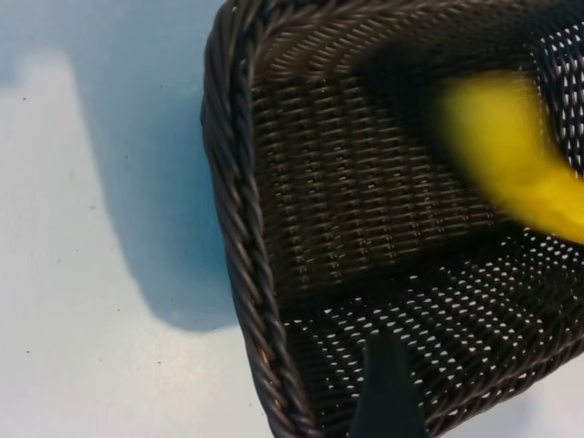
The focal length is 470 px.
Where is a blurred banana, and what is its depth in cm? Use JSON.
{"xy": [511, 154], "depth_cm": 24.2}
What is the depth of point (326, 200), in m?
0.222
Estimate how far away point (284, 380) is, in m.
0.155
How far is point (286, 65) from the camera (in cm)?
19.7
